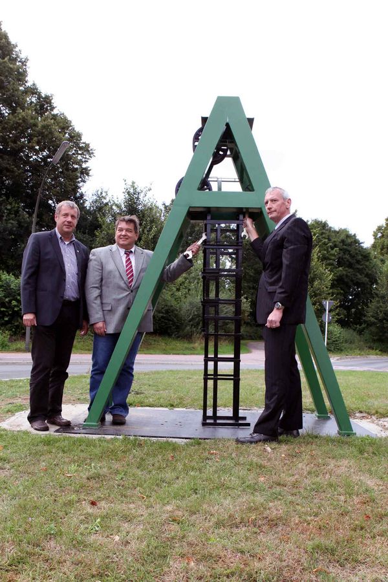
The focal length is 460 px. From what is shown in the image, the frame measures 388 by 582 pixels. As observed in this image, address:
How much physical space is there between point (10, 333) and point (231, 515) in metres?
18.0

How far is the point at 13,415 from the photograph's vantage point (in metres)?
4.91

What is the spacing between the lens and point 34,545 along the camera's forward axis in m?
2.21

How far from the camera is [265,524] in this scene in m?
2.47

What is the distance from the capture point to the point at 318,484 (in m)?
2.99

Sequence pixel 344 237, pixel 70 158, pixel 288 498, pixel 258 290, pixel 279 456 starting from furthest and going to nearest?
pixel 344 237, pixel 70 158, pixel 258 290, pixel 279 456, pixel 288 498

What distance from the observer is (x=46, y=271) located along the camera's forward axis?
428 cm

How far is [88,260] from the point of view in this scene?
4582mm

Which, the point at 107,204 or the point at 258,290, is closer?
the point at 258,290

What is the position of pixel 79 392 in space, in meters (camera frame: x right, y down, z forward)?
(-1.72, 1.52, 6.91)

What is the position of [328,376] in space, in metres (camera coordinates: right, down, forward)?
(1.26, 0.81, 4.33)

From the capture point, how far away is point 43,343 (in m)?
4.26

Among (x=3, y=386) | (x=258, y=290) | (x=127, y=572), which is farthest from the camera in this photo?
(x=3, y=386)

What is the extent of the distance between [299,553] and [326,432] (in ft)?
7.55

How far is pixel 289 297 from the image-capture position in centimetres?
380

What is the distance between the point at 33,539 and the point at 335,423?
3.41 meters

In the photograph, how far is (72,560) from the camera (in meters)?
2.09

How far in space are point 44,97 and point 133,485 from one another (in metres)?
24.7

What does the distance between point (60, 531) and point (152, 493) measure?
65 cm

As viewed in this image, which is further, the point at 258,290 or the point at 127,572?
the point at 258,290

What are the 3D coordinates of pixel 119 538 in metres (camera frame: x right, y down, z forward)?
(-0.37, 1.22, 2.26)

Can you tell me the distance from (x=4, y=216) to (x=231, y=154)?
19355 mm

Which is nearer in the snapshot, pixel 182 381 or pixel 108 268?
pixel 108 268
